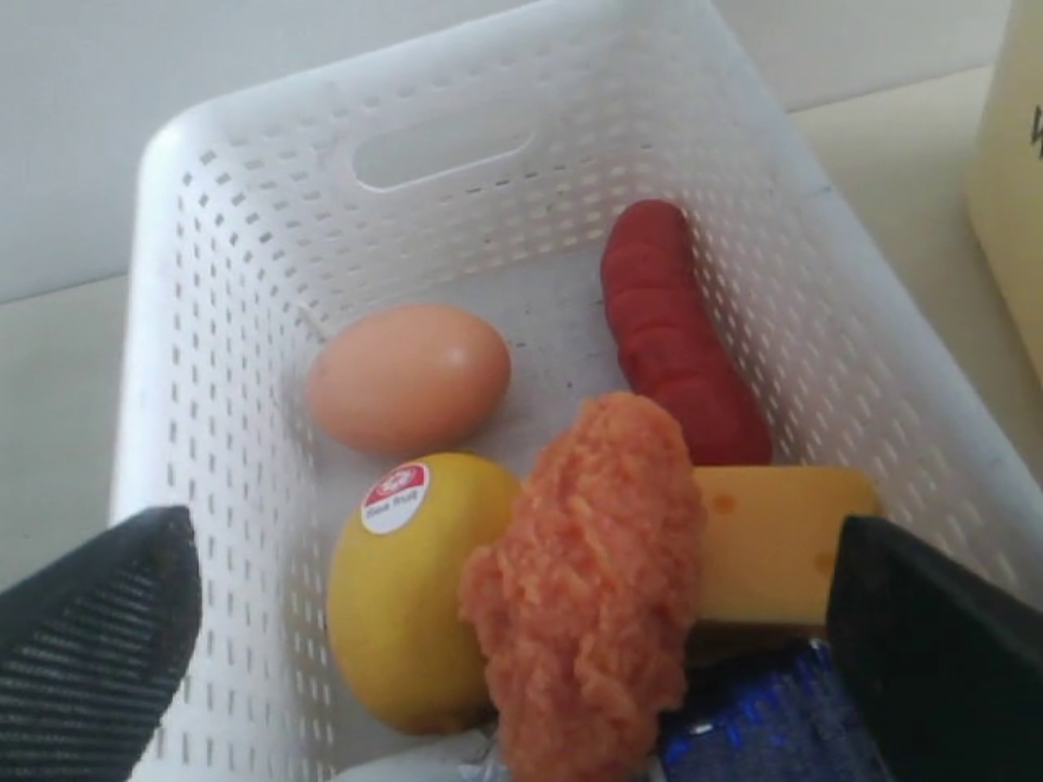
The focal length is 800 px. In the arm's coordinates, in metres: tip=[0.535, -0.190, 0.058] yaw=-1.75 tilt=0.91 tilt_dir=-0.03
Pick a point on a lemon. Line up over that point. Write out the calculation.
Lemon: at (409, 603)
Going straight down, the gripper lands at: (547, 597)
Gap right in the picture: about -0.030 m
Gap up in the picture: about 0.006 m
Picture right, in the arm's axes = (cos(yaw), sin(yaw)) = (cos(-1.75), sin(-1.75)) = (-0.178, -0.984)
Picture up, in the arm's axes = (-sin(yaw), cos(yaw)) = (0.984, -0.178)
Move = gap right * picture right + gap up * picture up = -0.030 * (-0.178, -0.984) + 0.006 * (0.984, -0.178) = (0.011, 0.028) m
New position = tip + move = (0.535, -0.190) + (0.011, 0.028) = (0.546, -0.162) m
Distance to move = sqrt(0.011^2 + 0.028^2) = 0.030 m
Lined up before moving (within 0.02 m)? 0.030 >= 0.02, so no
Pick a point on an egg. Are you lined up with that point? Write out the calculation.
Egg: at (409, 375)
Going straight down, the gripper lands at: (547, 597)
Gap right in the picture: about -0.043 m
Gap up in the picture: about 0.071 m
Picture right, in the arm's axes = (cos(yaw), sin(yaw)) = (cos(-1.75), sin(-1.75)) = (-0.178, -0.984)
Picture up, in the arm's axes = (-sin(yaw), cos(yaw)) = (0.984, -0.178)
Move = gap right * picture right + gap up * picture up = -0.043 * (-0.178, -0.984) + 0.071 * (0.984, -0.178) = (0.078, 0.030) m
New position = tip + move = (0.535, -0.190) + (0.078, 0.030) = (0.613, -0.160) m
Distance to move = sqrt(0.078^2 + 0.030^2) = 0.084 m
Lined up (within 0.02 m)? 0.084 >= 0.02, so no
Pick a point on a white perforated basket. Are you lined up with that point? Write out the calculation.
White perforated basket: at (228, 328)
Going straight down, the gripper lands at: (547, 597)
Gap right in the picture: about -0.086 m
Gap up in the picture: about 0.079 m
Picture right, in the arm's axes = (cos(yaw), sin(yaw)) = (cos(-1.75), sin(-1.75)) = (-0.178, -0.984)
Picture up, in the arm's axes = (-sin(yaw), cos(yaw)) = (0.984, -0.178)
Move = gap right * picture right + gap up * picture up = -0.086 * (-0.178, -0.984) + 0.079 * (0.984, -0.178) = (0.093, 0.071) m
New position = tip + move = (0.535, -0.190) + (0.093, 0.071) = (0.628, -0.119) m
Distance to move = sqrt(0.093^2 + 0.071^2) = 0.117 m
Lined up (within 0.02 m)? 0.117 >= 0.02, so no
